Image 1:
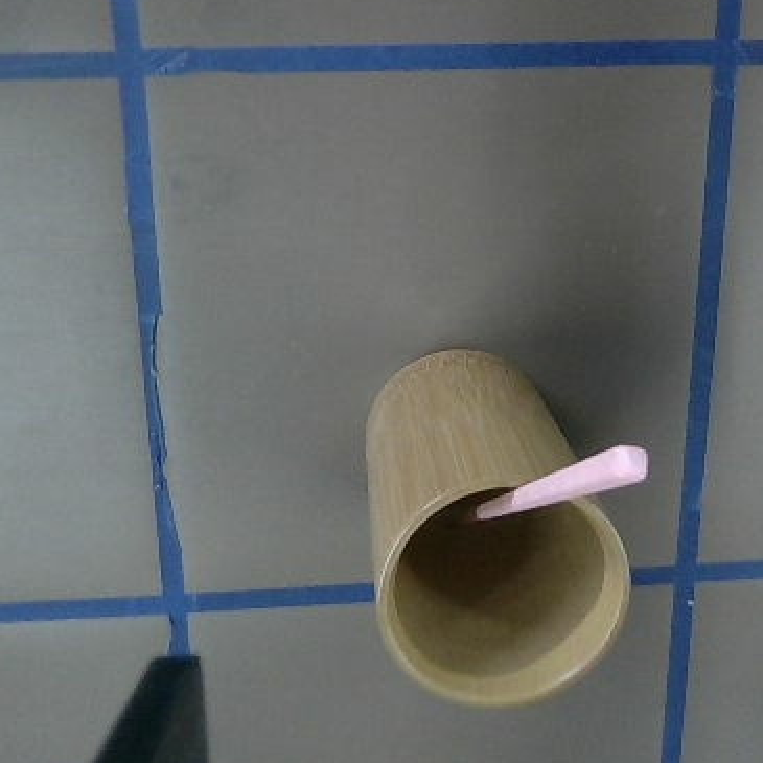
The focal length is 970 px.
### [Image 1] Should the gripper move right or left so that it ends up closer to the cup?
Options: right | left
right

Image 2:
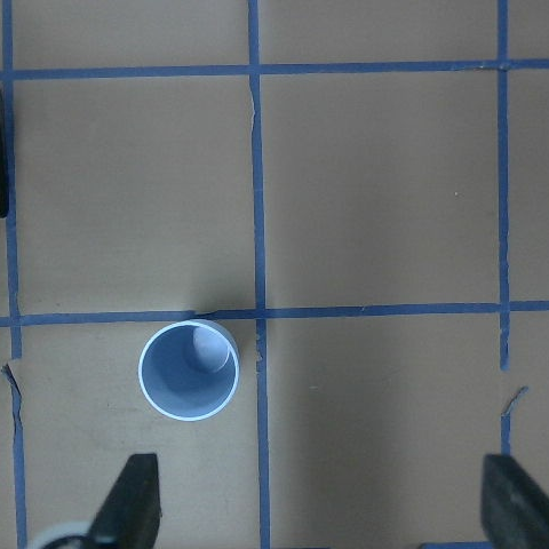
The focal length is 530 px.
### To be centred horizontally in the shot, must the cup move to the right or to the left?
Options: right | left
right

